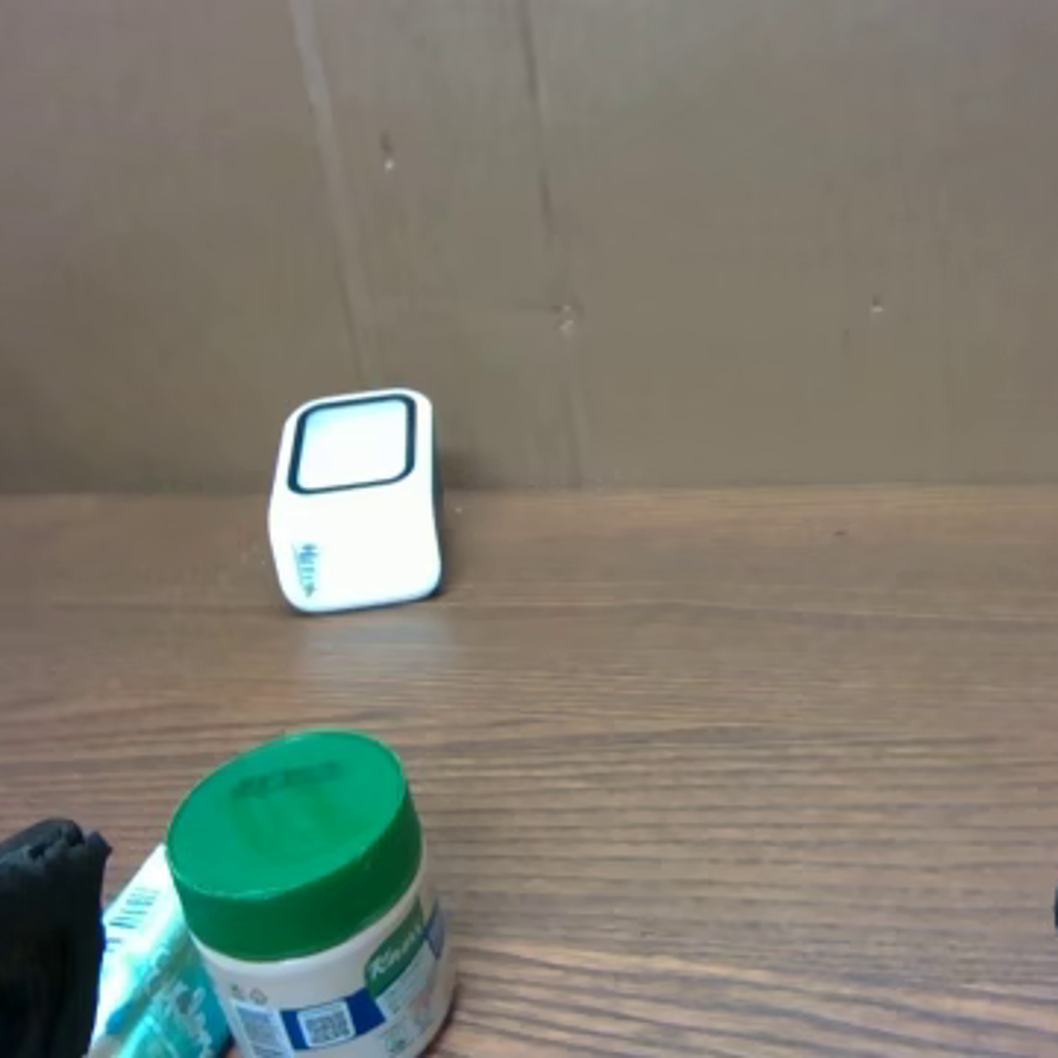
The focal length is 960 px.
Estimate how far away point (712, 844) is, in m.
0.347
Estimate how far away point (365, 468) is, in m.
0.536
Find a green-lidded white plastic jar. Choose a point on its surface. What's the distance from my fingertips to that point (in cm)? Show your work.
Where the fingertips would meet: pixel (603, 876), depth ≈ 9.5 cm
Green-lidded white plastic jar: pixel (298, 841), depth ≈ 25.1 cm
Forward = object depth − fingertip depth = 25.1 − 9.5 = 15.6 cm
Right of the fingertips ≈ -8.1 cm
Down from the fingertips ≈ 4.9 cm
Total distance = √(forward² + right² + down²) = √(15.6² + (-8.1)² + 4.9²) = 18.2 cm
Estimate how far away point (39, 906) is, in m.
0.084
